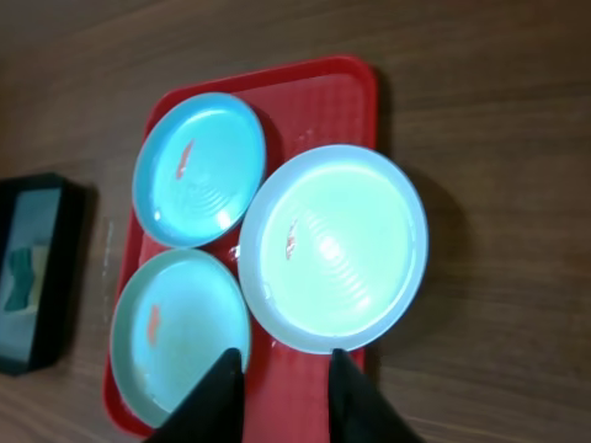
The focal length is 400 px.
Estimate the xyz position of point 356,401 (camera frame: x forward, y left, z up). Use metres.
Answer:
(0.067, -0.010, -0.030)

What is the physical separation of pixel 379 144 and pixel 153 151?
0.28 meters

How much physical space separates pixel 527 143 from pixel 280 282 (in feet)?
0.81

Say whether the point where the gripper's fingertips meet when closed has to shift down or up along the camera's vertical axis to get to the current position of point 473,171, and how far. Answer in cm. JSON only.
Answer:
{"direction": "up", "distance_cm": 7.7}

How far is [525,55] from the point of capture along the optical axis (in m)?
0.34

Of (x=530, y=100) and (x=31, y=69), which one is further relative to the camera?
(x=31, y=69)

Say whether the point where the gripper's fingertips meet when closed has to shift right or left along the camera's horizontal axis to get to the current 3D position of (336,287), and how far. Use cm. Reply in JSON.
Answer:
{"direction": "right", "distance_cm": 3.9}

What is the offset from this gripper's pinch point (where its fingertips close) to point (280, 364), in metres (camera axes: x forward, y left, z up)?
(0.282, 0.012, -0.101)

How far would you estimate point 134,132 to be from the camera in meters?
0.54

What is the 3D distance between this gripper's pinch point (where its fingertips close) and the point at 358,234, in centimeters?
27.4

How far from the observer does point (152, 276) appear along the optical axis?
0.46m

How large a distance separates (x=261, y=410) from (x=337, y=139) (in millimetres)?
272

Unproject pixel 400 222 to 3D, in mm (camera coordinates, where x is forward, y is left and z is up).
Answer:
(332, -87, 0)

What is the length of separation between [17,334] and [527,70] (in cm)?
69.1

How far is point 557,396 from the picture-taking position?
0.29 m

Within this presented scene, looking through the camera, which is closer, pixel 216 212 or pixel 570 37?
pixel 570 37

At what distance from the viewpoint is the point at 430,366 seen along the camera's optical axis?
12.84 inches

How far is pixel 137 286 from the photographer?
0.46 meters

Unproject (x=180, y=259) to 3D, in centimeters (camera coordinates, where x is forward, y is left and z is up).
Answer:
(44.0, 12.8, -4.2)

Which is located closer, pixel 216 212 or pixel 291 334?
pixel 291 334

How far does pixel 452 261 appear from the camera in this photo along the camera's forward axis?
13.22 inches

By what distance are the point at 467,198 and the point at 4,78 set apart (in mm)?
836

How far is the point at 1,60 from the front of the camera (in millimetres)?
751

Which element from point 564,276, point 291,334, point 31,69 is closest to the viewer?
point 564,276

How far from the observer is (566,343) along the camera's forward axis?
291 mm

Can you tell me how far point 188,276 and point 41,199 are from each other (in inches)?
12.85

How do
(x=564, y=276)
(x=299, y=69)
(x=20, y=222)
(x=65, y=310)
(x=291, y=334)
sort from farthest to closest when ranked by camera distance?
(x=20, y=222)
(x=65, y=310)
(x=299, y=69)
(x=291, y=334)
(x=564, y=276)
